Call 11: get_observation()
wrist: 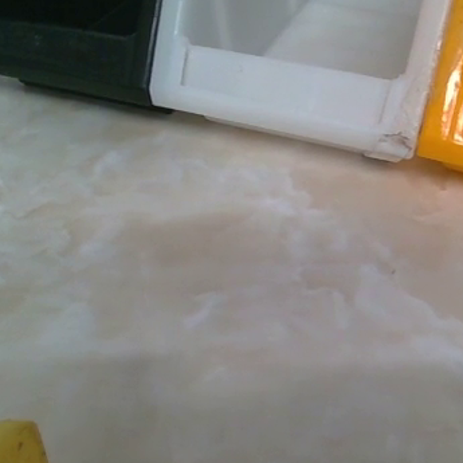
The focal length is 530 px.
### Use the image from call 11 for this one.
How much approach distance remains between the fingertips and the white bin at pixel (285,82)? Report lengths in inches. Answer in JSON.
{"answer_in": 6.4}

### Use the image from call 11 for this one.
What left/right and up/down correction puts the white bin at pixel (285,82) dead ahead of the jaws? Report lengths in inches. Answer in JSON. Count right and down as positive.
{"right_in": -0.4, "down_in": -1.6}

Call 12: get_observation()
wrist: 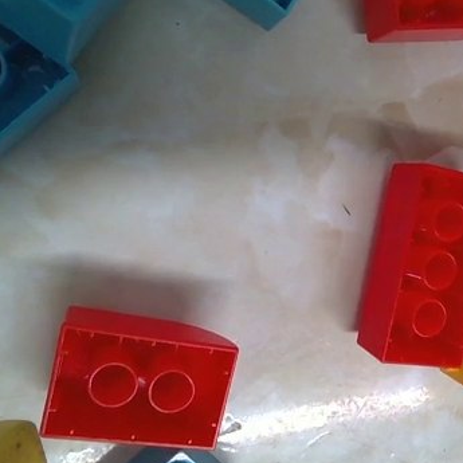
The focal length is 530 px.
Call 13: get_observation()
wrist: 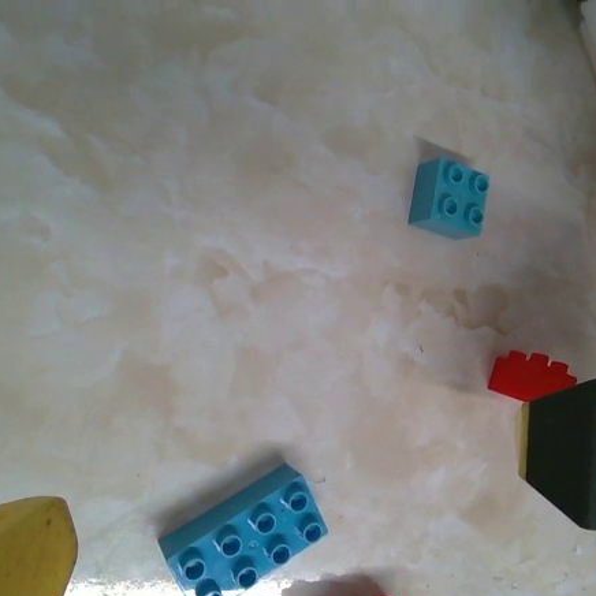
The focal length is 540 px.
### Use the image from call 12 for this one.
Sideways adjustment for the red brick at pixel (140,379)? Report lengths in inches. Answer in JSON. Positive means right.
{"right_in": -1.8}

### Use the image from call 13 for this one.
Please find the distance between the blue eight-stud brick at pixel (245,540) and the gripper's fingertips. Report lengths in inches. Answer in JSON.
{"answer_in": 5.6}

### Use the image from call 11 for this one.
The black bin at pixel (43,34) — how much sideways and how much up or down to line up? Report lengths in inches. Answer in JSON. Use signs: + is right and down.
{"right_in": -5.0, "down_in": -2.3}

